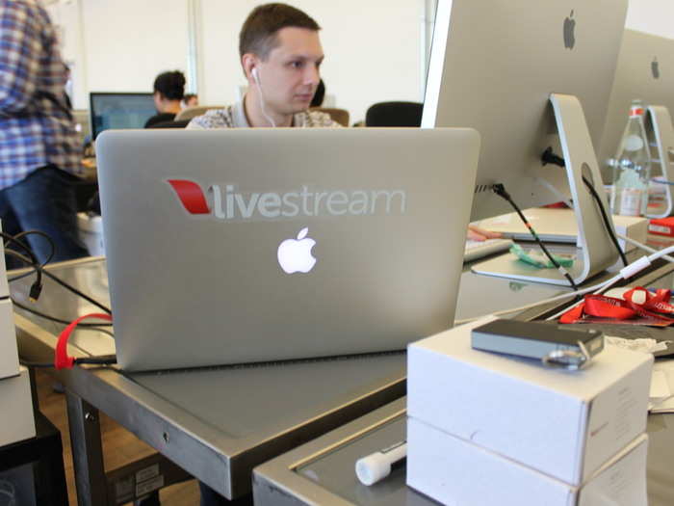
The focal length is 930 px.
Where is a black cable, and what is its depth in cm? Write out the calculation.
Position in the image: (595, 196)
Edge pixels: (549, 146), (629, 263)
Size in the image = sqrt((629 - 549)^2 + (263 - 146)^2) = 142 px
Actual size ≈ 18.7 cm
Depth = focal length * actual size / size in the image = 930 * 18.7 / 142 = 122.5 cm
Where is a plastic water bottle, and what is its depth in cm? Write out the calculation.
Position in the image: (632, 167)
Edge pixels: (628, 215), (637, 100)
Size in the image = sqrt((637 - 628)^2 + (215 - 100)^2) = 115 px
Actual size ≈ 18.7 cm
Depth = focal length * actual size / size in the image = 930 * 18.7 / 115 = 151.2 cm
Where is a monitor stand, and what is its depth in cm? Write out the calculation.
Position in the image: (583, 207)
Edge pixels: (555, 282), (576, 97)
Size in the image = sqrt((576 - 555)^2 + (282 - 97)^2) = 186 px
Actual size ≈ 23.7 cm
Depth = focal length * actual size / size in the image = 930 * 23.7 / 186 = 118.5 cm
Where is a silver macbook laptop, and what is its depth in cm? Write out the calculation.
Position in the image: (282, 241)
Edge pixels: (109, 255), (467, 221)
Size in the image = sqrt((467 - 109)^2 + (255 - 221)^2) = 360 px
Actual size ≈ 35.0 cm
Depth = focal length * actual size / size in the image = 930 * 35.0 / 360 = 90.4 cm
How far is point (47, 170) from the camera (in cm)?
166.9
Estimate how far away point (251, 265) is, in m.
0.900
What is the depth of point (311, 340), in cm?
93.4
